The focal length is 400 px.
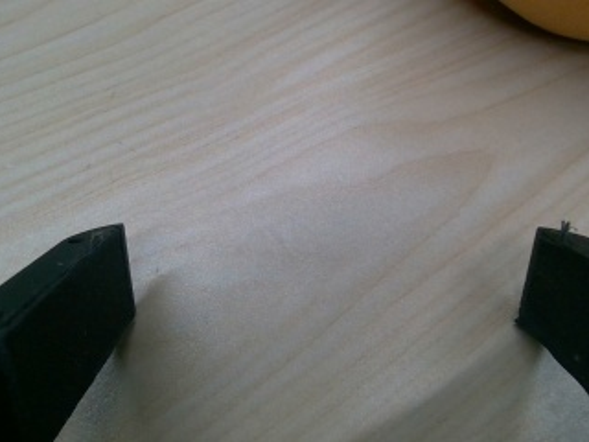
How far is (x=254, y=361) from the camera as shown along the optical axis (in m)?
0.10

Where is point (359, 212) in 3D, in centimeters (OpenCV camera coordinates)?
(1.8, -0.2, 11.2)

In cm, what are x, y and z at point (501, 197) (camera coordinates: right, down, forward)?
(5.9, -0.6, 11.3)

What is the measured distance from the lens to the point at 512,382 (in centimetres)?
9.3

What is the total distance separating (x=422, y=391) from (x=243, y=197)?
2.69 inches

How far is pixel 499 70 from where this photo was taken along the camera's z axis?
0.13m

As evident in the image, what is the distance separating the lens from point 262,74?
13.4 cm

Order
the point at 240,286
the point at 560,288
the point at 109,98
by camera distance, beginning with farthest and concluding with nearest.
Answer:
the point at 109,98, the point at 240,286, the point at 560,288

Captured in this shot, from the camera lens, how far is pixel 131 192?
4.54 inches

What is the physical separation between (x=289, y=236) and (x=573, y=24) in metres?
0.12

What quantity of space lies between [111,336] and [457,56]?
13.5 centimetres

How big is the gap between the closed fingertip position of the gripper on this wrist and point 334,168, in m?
0.02

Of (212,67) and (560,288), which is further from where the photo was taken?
(212,67)

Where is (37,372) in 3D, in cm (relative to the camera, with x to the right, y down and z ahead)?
(-3.9, 2.3, 6.0)

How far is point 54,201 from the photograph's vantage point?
114mm

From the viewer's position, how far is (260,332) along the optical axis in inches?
3.88

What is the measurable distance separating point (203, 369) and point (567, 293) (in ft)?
0.26

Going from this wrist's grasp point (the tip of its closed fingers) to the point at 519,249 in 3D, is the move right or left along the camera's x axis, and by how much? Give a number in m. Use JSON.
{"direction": "right", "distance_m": 0.053}

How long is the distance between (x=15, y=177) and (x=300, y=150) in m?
0.09

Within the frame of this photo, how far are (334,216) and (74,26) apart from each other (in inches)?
4.74

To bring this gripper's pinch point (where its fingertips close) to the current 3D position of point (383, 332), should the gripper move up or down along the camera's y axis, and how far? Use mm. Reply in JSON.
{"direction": "down", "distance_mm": 20}

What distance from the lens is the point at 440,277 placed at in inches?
4.08

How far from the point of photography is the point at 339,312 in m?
0.10

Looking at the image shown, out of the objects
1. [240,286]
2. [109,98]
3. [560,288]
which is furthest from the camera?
[109,98]

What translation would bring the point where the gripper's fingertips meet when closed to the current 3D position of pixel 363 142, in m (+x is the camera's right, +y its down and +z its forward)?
(0.012, -0.031, 0.008)

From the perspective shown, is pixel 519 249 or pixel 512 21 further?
pixel 512 21
